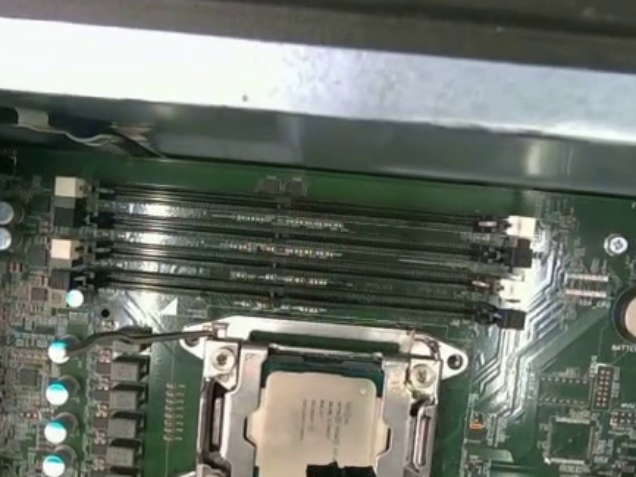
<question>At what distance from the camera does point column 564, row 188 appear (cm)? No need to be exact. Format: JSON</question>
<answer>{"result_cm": 20}</answer>
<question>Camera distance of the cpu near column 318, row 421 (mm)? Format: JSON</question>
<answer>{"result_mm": 202}</answer>
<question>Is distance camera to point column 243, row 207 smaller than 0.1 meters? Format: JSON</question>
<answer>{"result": false}</answer>
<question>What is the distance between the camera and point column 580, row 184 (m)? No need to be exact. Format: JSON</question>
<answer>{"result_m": 0.19}</answer>
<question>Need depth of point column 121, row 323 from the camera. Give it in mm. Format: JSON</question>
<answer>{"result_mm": 209}</answer>
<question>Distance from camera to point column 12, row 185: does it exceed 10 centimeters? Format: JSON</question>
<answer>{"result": true}</answer>
